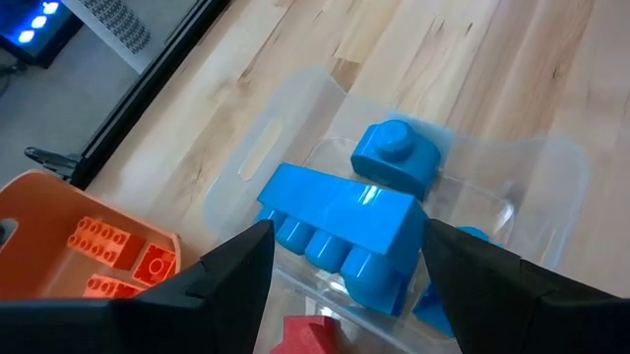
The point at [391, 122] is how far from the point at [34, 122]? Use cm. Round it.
239 cm
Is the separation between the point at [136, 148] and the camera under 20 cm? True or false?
false
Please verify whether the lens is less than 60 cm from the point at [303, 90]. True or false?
true
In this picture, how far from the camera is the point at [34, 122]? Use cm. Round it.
186 cm
